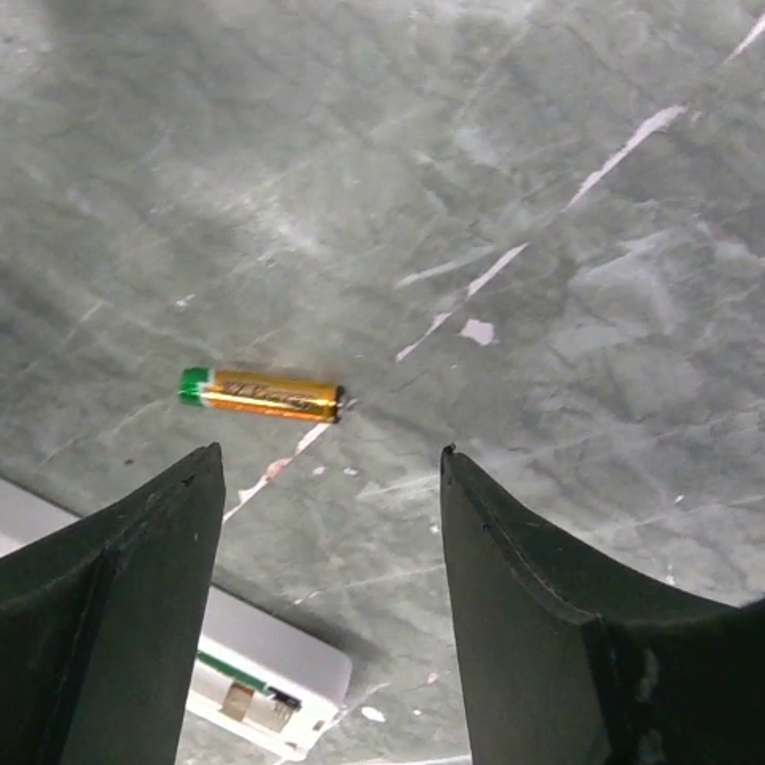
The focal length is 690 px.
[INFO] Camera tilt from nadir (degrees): 28°
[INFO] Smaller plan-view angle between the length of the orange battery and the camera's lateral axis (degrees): 2°
